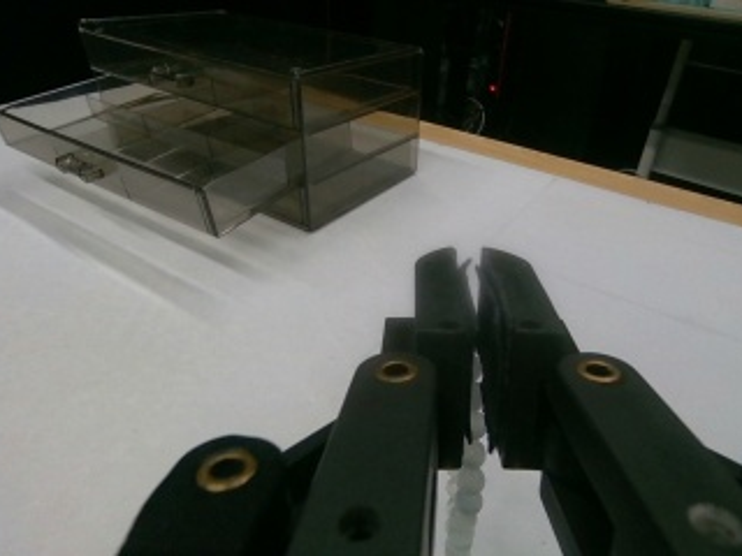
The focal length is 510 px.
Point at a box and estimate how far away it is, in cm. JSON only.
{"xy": [251, 79], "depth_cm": 31.0}
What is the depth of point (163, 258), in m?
0.311
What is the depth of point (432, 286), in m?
0.094
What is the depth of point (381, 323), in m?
0.274
